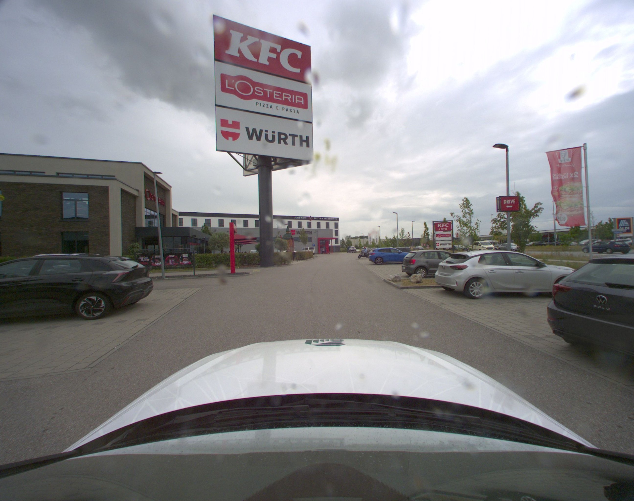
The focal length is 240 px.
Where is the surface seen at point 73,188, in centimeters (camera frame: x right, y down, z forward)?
(-1818, -441, 1743)

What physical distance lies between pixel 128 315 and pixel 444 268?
9.10m

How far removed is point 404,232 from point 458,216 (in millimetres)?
26575

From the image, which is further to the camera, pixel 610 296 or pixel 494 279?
pixel 494 279

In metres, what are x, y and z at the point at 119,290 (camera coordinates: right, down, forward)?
(-4.81, 0.96, 5.65)

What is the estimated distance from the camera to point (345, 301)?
7.03 meters

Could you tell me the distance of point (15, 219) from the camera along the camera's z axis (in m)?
16.5

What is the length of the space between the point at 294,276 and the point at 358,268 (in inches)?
247

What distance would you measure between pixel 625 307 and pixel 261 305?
6575 mm

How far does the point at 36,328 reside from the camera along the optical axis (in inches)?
195

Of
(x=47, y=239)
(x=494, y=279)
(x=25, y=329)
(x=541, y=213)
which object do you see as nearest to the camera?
(x=25, y=329)

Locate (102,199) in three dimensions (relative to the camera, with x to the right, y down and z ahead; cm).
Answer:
(-1641, -366, 1779)

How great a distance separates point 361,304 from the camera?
6621mm

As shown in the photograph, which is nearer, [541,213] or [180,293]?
[180,293]

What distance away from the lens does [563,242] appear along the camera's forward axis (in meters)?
42.7

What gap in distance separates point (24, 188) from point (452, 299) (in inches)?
1064

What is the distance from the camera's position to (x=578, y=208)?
11962mm

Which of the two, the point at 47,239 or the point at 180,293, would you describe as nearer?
the point at 180,293

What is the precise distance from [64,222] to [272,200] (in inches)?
589

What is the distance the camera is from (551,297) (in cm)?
356

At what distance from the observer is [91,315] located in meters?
5.47

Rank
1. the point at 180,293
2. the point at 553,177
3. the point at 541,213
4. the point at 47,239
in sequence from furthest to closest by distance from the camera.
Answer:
the point at 47,239 → the point at 541,213 → the point at 553,177 → the point at 180,293

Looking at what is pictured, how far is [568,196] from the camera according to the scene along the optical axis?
39.6 ft
